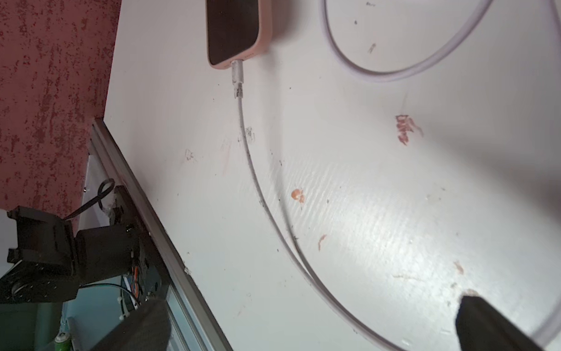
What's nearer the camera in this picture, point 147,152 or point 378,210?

point 378,210

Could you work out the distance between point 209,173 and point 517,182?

25.9 centimeters

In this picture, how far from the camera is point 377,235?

18.1 centimeters

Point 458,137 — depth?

14.3 centimeters

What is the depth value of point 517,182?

12.7 centimeters

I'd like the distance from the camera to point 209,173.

32.0 centimeters

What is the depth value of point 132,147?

48.6 centimeters

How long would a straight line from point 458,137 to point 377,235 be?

6.9 centimeters

